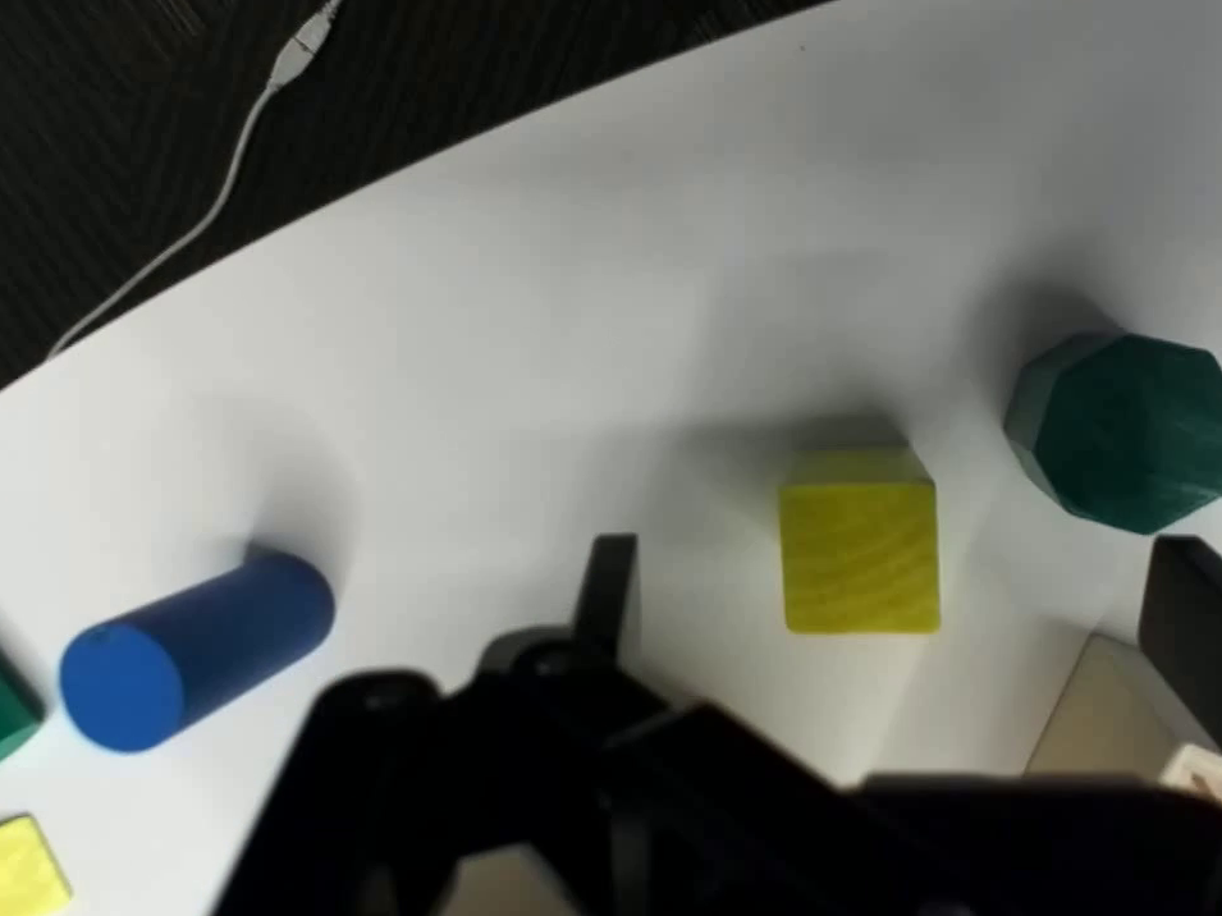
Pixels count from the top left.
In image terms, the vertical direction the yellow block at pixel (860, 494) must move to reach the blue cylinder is down.
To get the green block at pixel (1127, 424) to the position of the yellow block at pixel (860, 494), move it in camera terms 5 centimetres to the left, 1 centimetre down and 0 centimetres forward.
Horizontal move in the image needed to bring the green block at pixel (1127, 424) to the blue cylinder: left.
